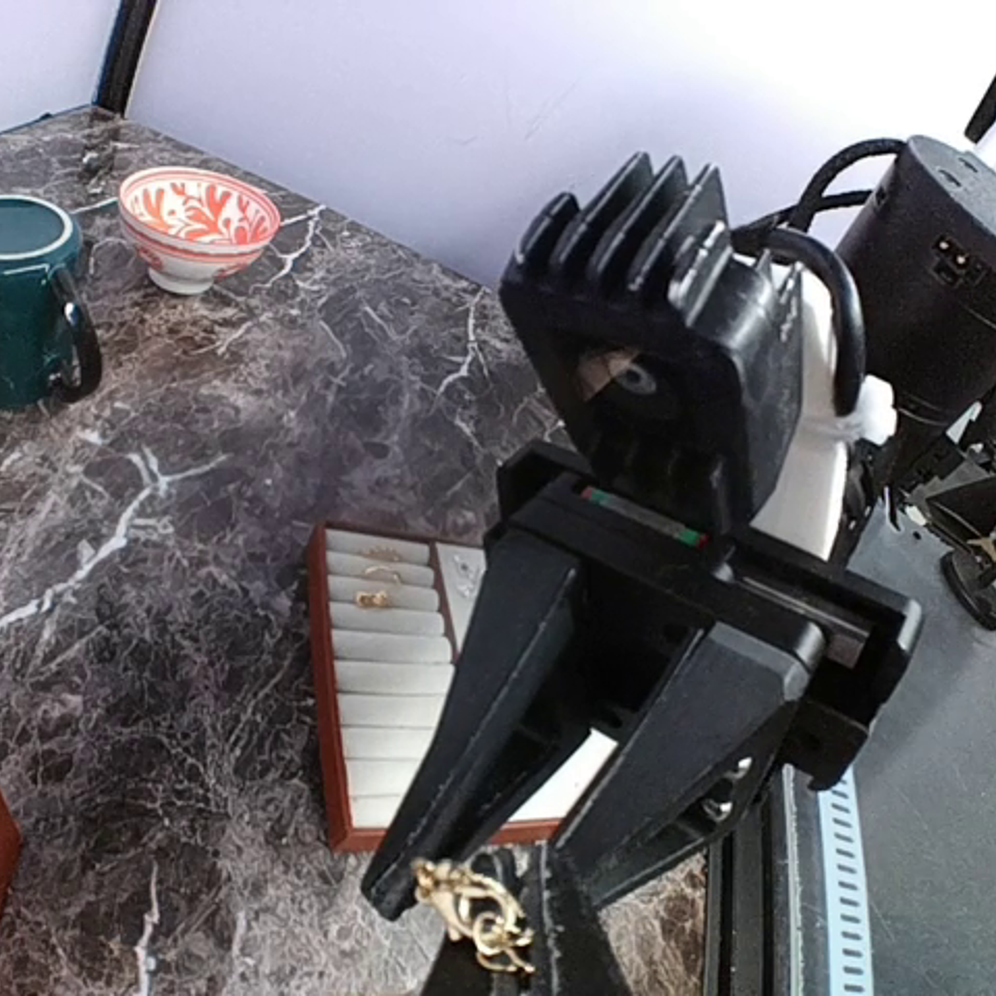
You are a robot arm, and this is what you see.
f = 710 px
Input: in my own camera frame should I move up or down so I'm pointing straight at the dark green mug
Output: Head up to aim at the dark green mug.
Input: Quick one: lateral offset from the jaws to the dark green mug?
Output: My estimate is 24.4 centimeters to the left.
